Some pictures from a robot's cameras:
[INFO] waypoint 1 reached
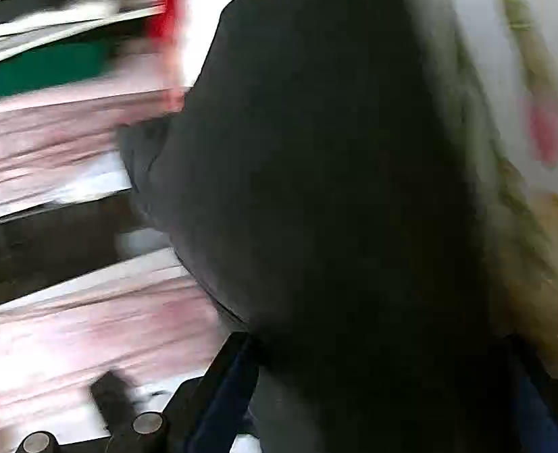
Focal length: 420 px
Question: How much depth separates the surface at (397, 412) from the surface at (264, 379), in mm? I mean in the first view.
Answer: Looks like 23 millimeters.

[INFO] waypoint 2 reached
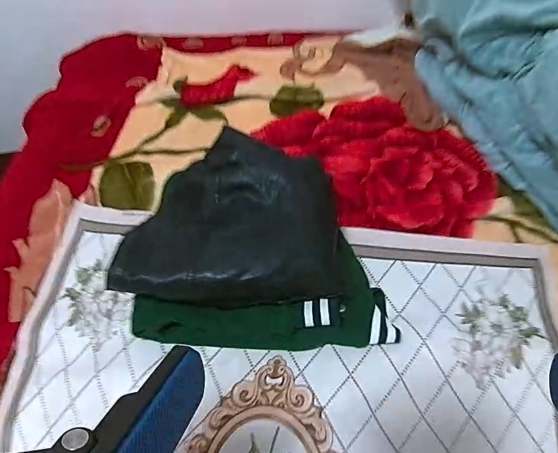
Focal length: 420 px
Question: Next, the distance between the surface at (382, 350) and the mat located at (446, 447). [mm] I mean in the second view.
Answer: ~149 millimeters

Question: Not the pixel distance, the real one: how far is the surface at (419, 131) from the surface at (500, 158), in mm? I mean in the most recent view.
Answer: Close to 165 millimeters.

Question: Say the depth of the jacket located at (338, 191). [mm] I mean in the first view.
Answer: 100 millimeters, roughly.

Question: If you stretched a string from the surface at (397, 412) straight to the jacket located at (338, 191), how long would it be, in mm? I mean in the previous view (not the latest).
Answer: My estimate is 59 millimeters.

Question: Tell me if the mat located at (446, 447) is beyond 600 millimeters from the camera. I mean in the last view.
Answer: No

